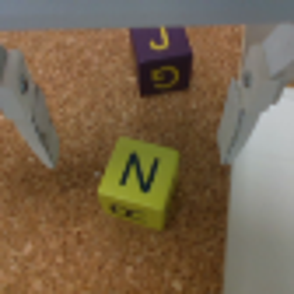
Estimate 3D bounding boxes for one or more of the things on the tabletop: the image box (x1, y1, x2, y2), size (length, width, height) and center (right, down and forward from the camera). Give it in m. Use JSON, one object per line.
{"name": "yellow letter cube", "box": [98, 136, 178, 231], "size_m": [0.035, 0.035, 0.034], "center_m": [-0.003, 0.022, 0.202]}
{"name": "purple letter cube", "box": [130, 28, 192, 94], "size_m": [0.036, 0.031, 0.035], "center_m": [0.010, -0.057, 0.247]}

